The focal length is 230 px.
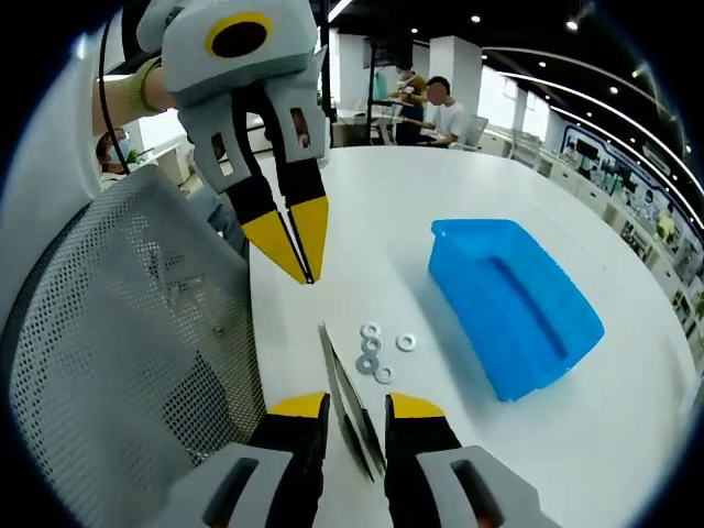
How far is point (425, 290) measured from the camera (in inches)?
8.32

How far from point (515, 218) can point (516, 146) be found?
8.887 feet

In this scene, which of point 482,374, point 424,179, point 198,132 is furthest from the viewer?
point 424,179

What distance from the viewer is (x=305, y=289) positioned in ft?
0.686

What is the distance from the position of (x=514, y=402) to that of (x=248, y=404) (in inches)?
8.07

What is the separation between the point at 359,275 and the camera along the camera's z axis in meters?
0.224

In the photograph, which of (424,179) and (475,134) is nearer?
(424,179)

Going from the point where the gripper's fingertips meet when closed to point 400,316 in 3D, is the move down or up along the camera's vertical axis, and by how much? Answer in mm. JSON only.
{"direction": "up", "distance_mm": 32}

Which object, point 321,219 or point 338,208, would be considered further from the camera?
point 338,208

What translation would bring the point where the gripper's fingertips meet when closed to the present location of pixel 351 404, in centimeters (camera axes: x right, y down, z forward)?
(-0.7, 2.0, 1.2)

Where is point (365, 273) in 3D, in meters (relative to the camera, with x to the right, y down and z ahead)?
(0.010, -0.006, 0.226)

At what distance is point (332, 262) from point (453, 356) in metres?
0.146

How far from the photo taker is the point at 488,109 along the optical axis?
3.291 meters

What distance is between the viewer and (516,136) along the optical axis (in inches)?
73.70

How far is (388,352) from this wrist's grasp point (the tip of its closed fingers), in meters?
0.046

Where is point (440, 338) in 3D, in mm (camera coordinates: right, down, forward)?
(68, 47, 174)

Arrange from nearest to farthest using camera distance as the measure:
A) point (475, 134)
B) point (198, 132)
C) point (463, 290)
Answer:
1. point (198, 132)
2. point (463, 290)
3. point (475, 134)

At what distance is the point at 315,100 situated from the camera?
0.304 feet

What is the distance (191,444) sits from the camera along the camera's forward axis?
9.6 centimetres

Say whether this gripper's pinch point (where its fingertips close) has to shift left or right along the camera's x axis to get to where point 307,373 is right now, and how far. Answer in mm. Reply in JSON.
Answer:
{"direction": "left", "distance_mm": 38}

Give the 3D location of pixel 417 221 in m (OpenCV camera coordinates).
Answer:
(0.084, -0.079, 0.302)

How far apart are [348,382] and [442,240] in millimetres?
138

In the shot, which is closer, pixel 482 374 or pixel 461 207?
pixel 482 374

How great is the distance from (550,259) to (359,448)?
9.33 inches

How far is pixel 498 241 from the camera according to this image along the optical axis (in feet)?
0.760

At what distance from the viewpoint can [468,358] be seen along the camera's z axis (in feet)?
0.528

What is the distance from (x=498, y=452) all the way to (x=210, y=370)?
219mm
